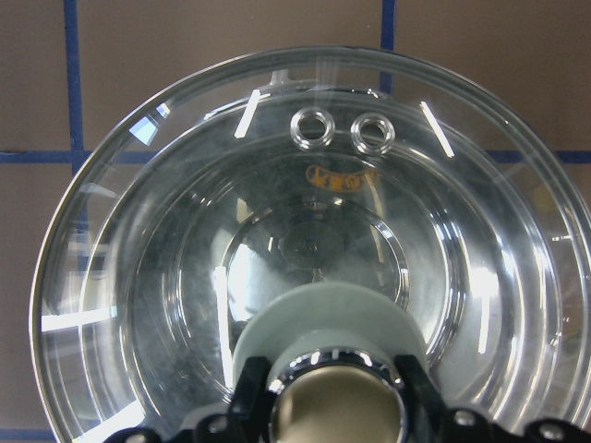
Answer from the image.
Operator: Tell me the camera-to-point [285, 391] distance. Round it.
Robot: 13 centimeters
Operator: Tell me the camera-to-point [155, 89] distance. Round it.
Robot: 33 centimeters
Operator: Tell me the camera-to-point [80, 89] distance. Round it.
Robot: 33 centimeters
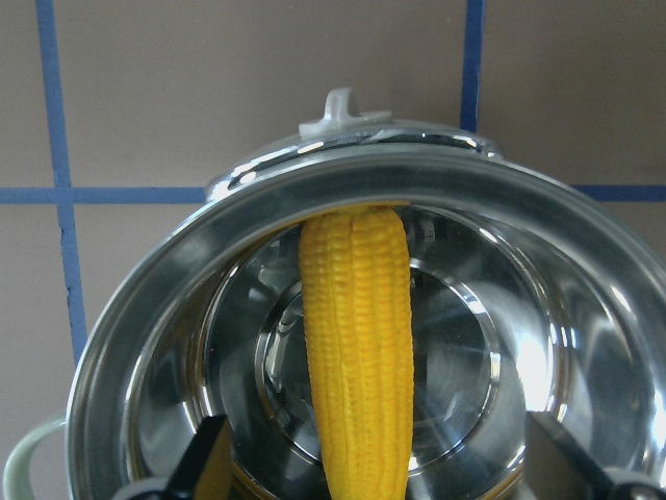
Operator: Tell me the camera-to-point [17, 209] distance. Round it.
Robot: 29 centimeters
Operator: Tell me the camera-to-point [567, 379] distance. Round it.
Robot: 23 centimeters
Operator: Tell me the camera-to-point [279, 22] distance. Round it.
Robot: 27 centimeters
